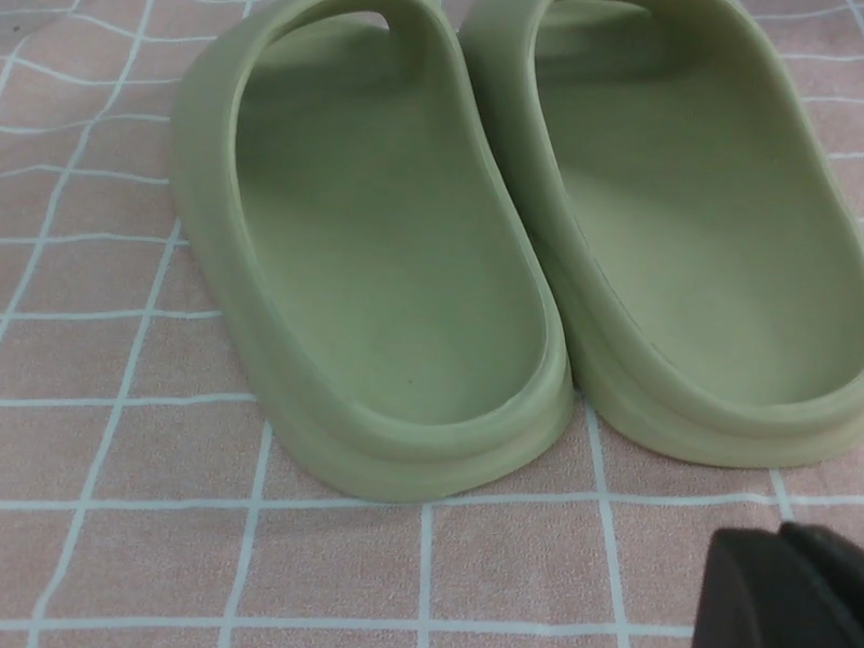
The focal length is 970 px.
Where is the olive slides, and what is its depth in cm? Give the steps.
Position in the image: (518, 231)
Endpoints: (196, 257), (838, 194)
Size in pixels = √((838 - 196)² + (257 - 194)²) = 645 px
Physical size ≈ 20.1 cm
Depth = focal length × physical size / size in pixels = 970 × 20.1 / 645 = 30.2 cm
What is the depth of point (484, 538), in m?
0.259
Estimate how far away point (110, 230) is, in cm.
36.4
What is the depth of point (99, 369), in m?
0.315
